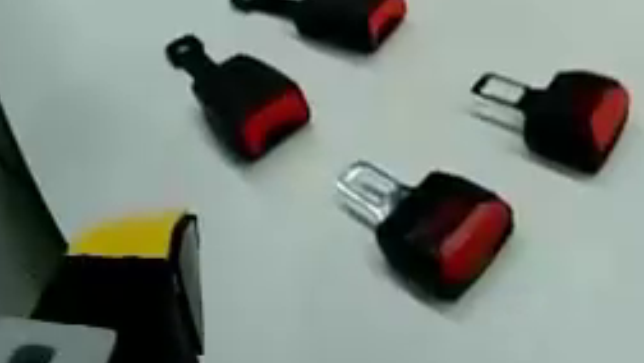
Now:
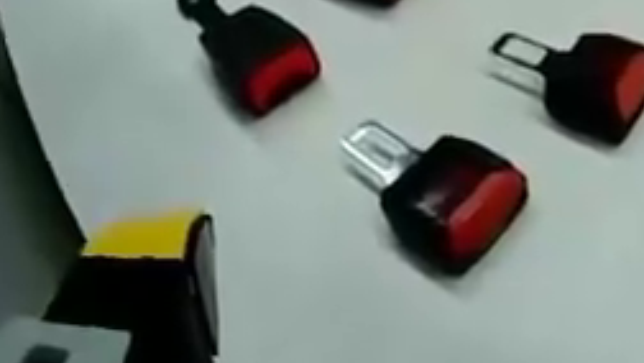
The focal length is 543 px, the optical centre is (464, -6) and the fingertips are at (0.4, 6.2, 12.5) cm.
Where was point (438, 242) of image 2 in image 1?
[431, 270]
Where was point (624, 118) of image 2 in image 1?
[600, 149]
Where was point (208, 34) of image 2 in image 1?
[198, 83]
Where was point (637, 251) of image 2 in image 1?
[619, 272]
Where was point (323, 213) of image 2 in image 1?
[319, 249]
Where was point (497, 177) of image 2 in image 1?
[484, 209]
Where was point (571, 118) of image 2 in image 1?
[550, 151]
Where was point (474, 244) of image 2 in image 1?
[465, 272]
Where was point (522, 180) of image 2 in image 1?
[508, 210]
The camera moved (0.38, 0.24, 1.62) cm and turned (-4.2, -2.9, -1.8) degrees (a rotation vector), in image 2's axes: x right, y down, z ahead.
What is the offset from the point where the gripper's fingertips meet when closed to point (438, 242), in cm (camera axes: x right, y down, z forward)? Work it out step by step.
In image 1: (431, 270)
Lens distortion: too large to triangulate
Estimated depth: about 20.4 cm
Right of the camera: about -1.0 cm
Down from the camera: about 10.1 cm
Offset = (right, down, depth) - fingertips = (-1.0, 10.1, 20.4) - (0.4, 6.2, 12.5) = (-1.4, 3.9, 7.9) cm
Between the fingers? no
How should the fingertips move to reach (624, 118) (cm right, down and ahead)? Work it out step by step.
In image 1: (600, 149)
Lens distortion: small
Corrected for the turn = (600, 149) rotated by (4.2, 2.9, 1.8) degrees = (622, 113)
Disparity in y = 113 - 118 = -5 px, too small to triangulate
Estimated depth: about 25.9 cm
Right of the camera: about 8.1 cm
Down from the camera: about 6.3 cm
Offset = (right, down, depth) - fingertips = (8.1, 6.3, 25.9) - (0.4, 6.2, 12.5) = (7.7, 0.1, 13.4) cm
Between the fingers? no
